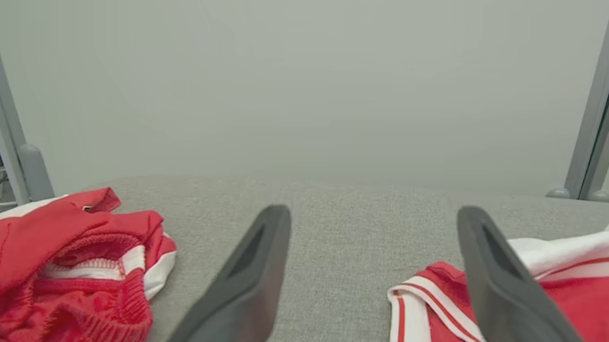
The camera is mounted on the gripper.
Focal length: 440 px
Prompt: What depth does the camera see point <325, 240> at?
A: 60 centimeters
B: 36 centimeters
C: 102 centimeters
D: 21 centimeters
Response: B

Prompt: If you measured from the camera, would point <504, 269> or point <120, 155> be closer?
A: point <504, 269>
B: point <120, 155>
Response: A

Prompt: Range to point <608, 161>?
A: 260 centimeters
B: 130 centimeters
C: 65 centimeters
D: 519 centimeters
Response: C

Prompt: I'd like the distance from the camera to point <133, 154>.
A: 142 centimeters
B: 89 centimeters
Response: B

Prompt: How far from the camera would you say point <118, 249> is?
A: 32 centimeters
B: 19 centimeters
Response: A

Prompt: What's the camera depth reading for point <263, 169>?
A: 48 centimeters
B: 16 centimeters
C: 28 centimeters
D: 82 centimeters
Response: D

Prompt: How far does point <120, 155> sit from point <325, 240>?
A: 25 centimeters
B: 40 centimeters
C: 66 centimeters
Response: C

